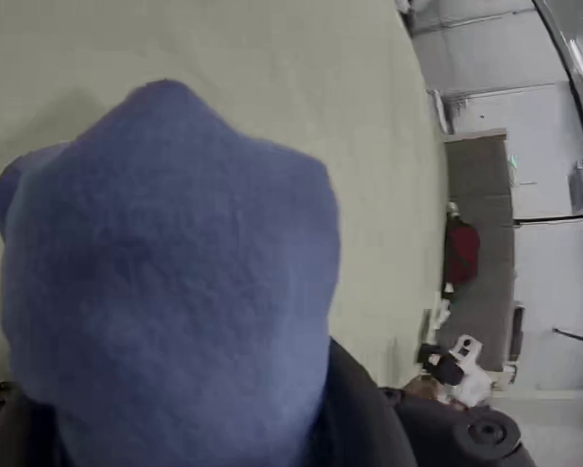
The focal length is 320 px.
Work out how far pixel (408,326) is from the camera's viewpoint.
Pixel (408,326) sits about 76.6 cm away.
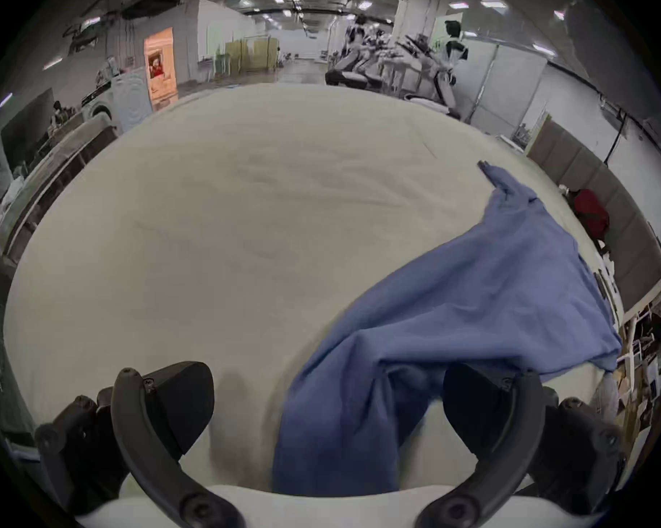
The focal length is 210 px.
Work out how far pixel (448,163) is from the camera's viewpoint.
Pixel (448,163) sits about 29.0 cm away.
